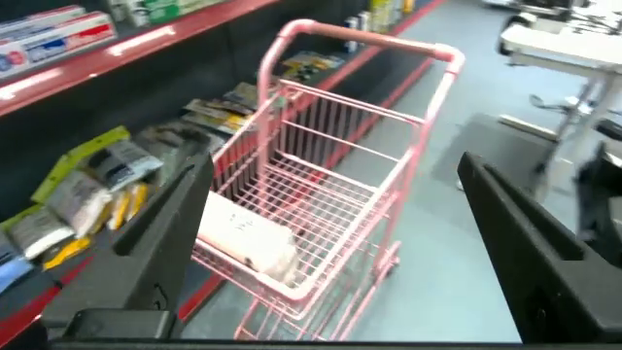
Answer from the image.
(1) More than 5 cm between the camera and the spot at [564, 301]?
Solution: Yep.
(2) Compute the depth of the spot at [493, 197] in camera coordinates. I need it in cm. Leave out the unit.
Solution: 9.7
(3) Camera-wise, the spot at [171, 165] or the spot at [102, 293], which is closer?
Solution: spot at [102, 293]
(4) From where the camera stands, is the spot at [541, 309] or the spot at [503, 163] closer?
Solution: spot at [541, 309]
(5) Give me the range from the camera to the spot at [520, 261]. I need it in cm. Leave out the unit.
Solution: 8.3
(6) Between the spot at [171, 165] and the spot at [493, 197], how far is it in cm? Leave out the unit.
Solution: 92.0
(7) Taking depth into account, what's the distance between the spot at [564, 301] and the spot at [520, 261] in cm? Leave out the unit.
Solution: 1.6
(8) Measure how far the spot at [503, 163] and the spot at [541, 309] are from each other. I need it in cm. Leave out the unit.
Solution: 176.9
